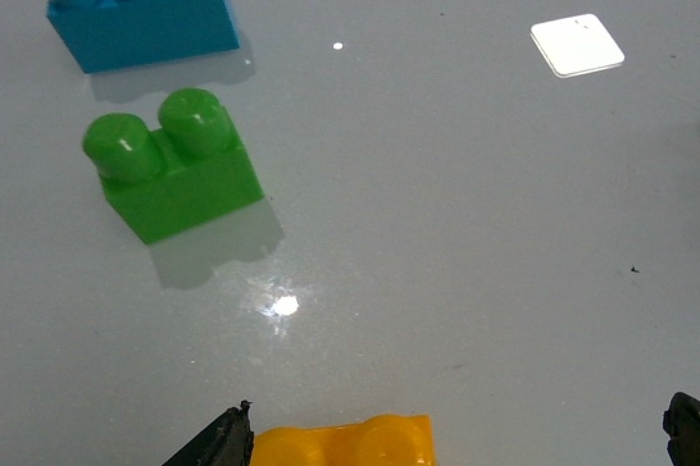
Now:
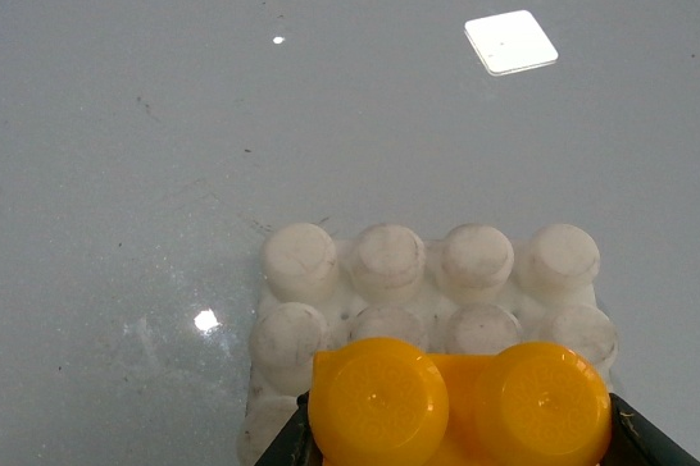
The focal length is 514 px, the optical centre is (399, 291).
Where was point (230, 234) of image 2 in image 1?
[688, 113]
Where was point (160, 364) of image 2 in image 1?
[678, 189]
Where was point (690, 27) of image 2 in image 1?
out of view
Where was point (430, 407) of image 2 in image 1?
moved
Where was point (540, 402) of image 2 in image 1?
moved
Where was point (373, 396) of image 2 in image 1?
moved
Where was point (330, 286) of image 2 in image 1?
out of view
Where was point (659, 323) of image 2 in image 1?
out of view
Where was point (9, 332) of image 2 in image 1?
[566, 167]
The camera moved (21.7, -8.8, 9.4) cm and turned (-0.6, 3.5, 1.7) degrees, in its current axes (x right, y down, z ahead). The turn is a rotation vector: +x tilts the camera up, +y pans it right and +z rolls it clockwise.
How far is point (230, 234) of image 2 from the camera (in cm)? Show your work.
Same point in image 1: (688, 113)
Lens distortion: small
With the camera's turn undone = (688, 113) rotated by (0.6, -3.5, -1.7) degrees = (644, 105)
Disparity in x = 644 - 230 = 414 px
Pixels from centre = 644 - 399 = 245 px
Depth = (focal length × move right - pixels from centre × move ahead) / disparity = (514 × 21.7 - 245 × 9.4) / 414 = (11153.8 - 2303) / 414 = 8850.8 / 414 = 21.4 cm
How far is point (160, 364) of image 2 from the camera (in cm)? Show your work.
Same point in image 1: (678, 189)
Lens distortion: small
With the camera's turn undone = (678, 189) rotated by (0.6, -3.5, -1.7) degrees = (636, 179)
Disparity in x = 636 - 160 = 476 px
Pixels from centre = 636 - 399 = 237 px
Depth = (focal length × move right - pixels from centre × move ahead) / disparity = (514 × 21.7 - 237 × 9.4) / 476 = (11153.8 - 2227.8) / 476 = 8926 / 476 = 18.8 cm
